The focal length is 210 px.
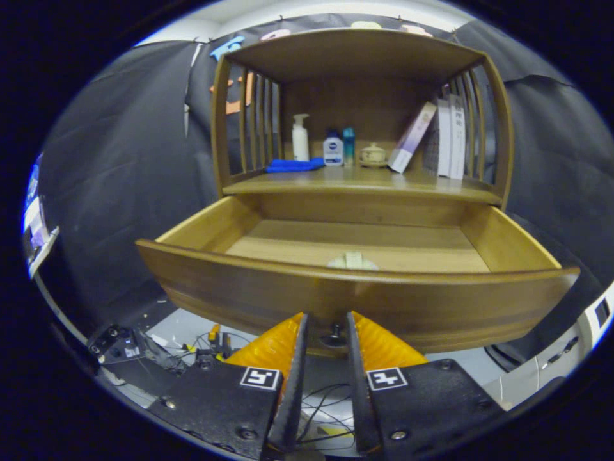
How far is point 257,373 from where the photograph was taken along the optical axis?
63 millimetres

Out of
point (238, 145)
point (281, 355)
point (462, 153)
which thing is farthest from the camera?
point (238, 145)

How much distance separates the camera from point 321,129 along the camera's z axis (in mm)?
589

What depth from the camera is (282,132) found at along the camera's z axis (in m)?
0.616

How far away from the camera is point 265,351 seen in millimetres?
89

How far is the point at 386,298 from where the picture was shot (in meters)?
0.132

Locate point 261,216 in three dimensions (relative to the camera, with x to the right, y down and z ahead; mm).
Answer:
(-114, -42, 513)

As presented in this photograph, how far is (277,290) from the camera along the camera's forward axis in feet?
0.517

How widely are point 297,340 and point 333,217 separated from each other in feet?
1.280

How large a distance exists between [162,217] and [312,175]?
0.921 metres

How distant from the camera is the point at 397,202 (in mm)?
402

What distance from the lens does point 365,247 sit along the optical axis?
1.187 ft

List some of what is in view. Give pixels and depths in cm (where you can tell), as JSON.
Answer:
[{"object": "white pump bottle", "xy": [300, 136], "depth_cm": 54.7}, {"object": "blue cloth", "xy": [293, 164], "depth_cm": 53.0}, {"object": "little lidded jar", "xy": [373, 155], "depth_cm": 51.9}, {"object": "small blue-capped bottle", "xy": [332, 150], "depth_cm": 58.2}, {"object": "small dark knob", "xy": [334, 335]}, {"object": "countertop", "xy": [362, 182], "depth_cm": 34.7}]

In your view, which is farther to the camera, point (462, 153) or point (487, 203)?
point (462, 153)

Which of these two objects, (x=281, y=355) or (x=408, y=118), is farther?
(x=408, y=118)

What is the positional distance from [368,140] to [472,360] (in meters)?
0.761

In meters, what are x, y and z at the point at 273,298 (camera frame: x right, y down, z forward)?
(-0.030, 0.066, 0.165)

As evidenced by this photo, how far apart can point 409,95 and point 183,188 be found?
116.9 cm
